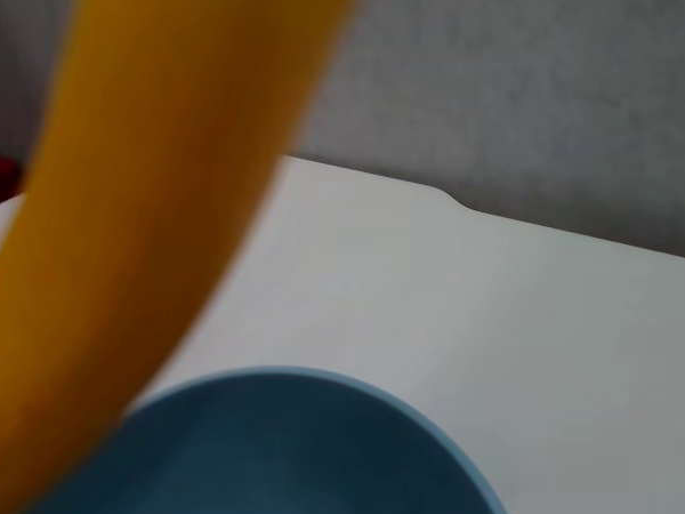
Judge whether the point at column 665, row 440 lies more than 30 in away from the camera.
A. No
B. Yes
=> A
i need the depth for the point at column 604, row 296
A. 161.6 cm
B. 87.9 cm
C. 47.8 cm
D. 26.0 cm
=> C
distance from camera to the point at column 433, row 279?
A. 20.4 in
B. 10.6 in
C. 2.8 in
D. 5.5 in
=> A
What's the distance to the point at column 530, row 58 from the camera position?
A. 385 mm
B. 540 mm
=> B
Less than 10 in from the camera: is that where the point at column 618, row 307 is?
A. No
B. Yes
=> A
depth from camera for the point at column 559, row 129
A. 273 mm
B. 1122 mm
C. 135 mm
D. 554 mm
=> D
